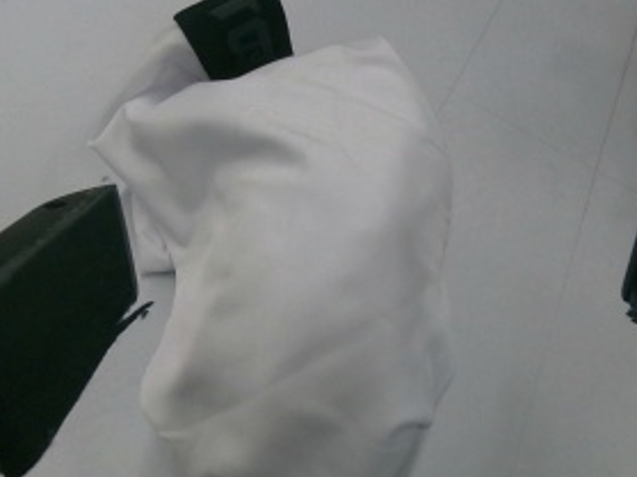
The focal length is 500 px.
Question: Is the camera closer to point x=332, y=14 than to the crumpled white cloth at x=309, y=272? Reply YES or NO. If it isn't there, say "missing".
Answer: NO

